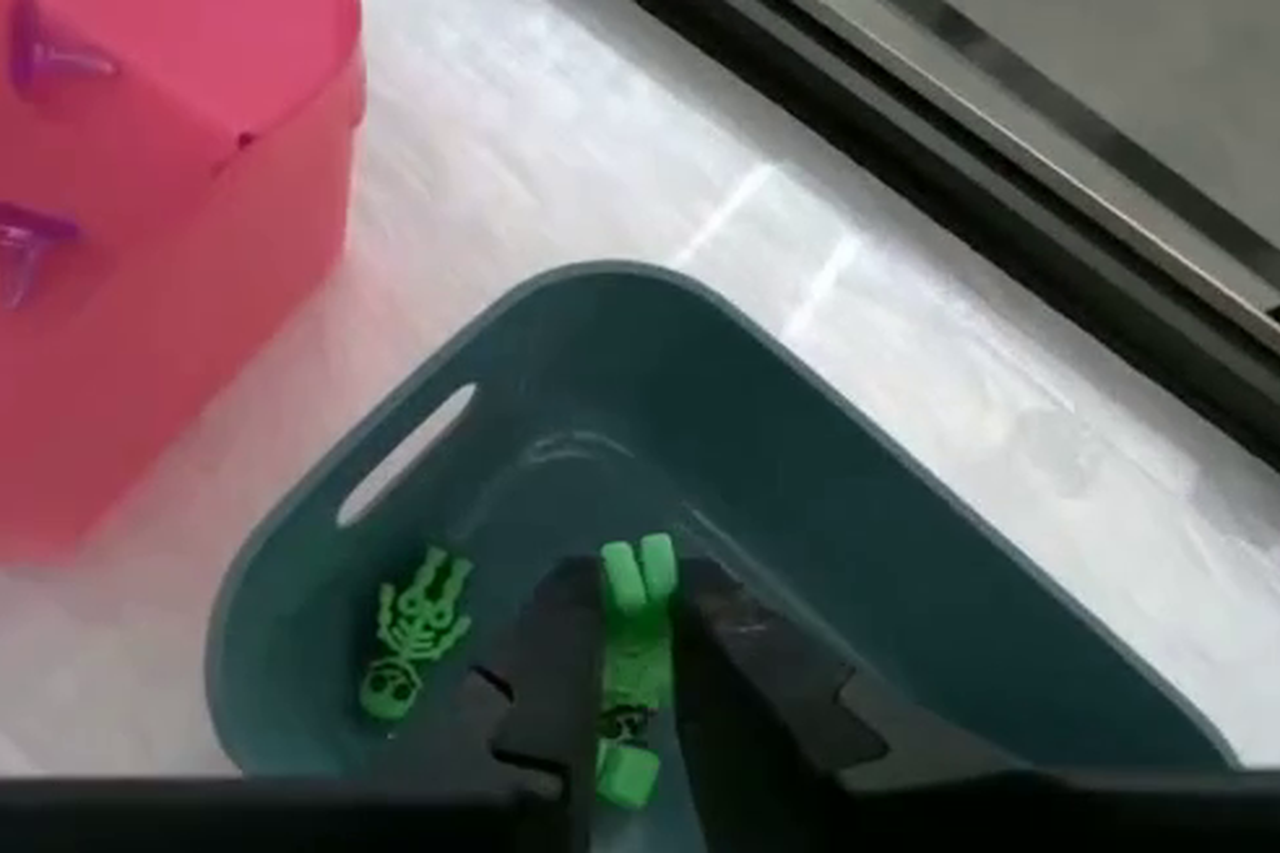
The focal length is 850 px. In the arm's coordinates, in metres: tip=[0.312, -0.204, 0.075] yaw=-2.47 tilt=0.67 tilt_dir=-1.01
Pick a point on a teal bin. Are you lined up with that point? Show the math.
Teal bin: at (917, 563)
Going straight down, the gripper lands at: (652, 605)
Error right in the image ≈ 0.055 m
Error up in the image ≈ 0.013 m
Image right, in the arm's axes = (cos(yaw), sin(yaw)) = (cos(-2.47), sin(-2.47)) = (-0.783, -0.622)
Image up, in the arm's axes = (-sin(yaw), cos(yaw)) = (0.622, -0.783)
Move = error right × image right + error up × image up = 0.055 × (-0.783, -0.622) + 0.013 × (0.622, -0.783) = (-0.035, -0.044) m
New position = tip + move = (0.312, -0.204) + (-0.035, -0.044) = (0.277, -0.248) m
Distance to move = √((-0.035)² + (-0.044)²) = 0.056 m
Lined up (within 0.02 m)? 0.056 ≥ 0.02, so no
